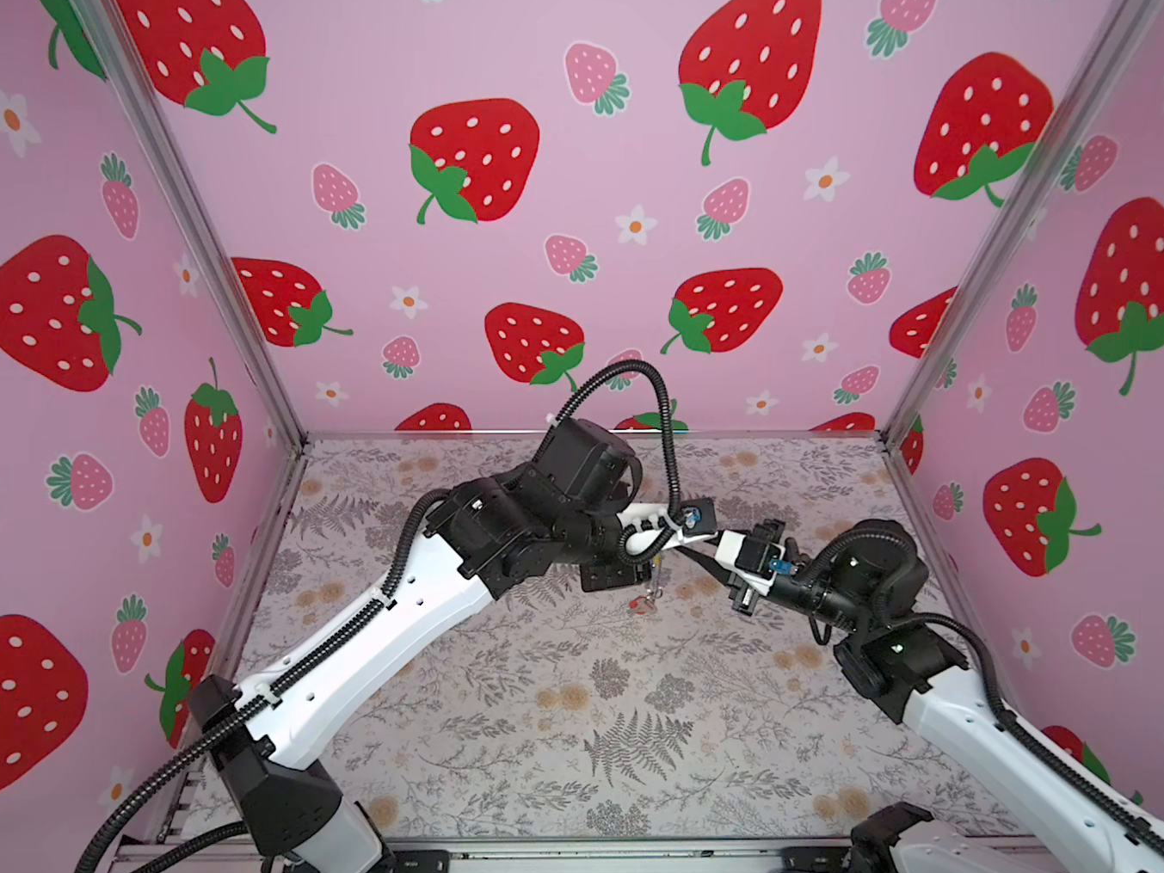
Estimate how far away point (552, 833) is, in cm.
79.6
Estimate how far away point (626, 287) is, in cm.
103.6
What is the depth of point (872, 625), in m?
0.580
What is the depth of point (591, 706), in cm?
90.3
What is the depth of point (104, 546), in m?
0.764
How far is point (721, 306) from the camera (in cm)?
107.1
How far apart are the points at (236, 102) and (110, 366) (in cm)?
38.4
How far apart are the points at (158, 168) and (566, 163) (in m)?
0.553
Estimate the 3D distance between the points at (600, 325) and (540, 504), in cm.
66.2
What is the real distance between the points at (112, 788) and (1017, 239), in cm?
144.6
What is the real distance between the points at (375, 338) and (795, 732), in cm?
92.5
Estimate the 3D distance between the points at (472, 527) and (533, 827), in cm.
52.3
